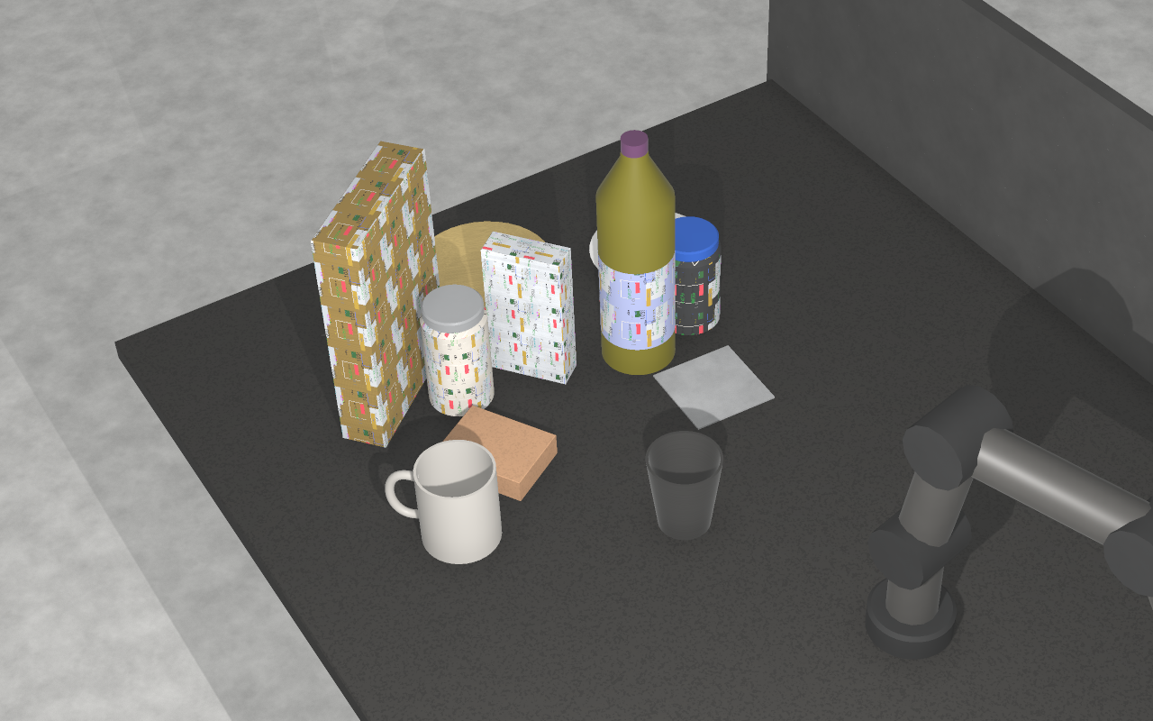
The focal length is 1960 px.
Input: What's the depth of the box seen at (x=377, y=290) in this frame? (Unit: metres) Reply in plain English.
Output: That's 2.11 m.
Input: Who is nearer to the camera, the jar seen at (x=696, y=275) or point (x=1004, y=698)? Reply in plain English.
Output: The closer one is point (x=1004, y=698).
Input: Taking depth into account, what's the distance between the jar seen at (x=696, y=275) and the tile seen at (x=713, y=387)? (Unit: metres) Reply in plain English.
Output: Around 0.13 m.
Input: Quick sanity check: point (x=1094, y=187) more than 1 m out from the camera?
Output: yep
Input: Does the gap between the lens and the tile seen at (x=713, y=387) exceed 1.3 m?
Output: yep
